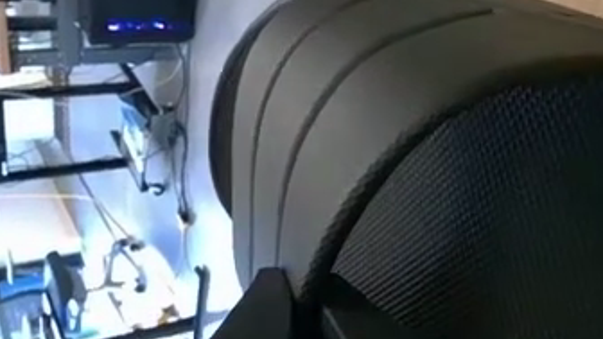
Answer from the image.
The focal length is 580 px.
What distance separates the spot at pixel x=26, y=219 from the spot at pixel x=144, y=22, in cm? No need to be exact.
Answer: I'd say 277 cm.
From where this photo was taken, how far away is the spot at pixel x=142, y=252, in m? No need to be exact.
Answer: It's about 3.67 m away.
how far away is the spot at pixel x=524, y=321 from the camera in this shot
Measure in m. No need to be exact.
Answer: Roughly 0.14 m from the viewpoint.
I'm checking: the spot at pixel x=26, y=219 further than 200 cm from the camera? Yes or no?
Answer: Yes
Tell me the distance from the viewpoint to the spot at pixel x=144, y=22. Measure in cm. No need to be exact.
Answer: Around 261 cm.
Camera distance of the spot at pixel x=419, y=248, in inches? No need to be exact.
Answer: Around 6 in.
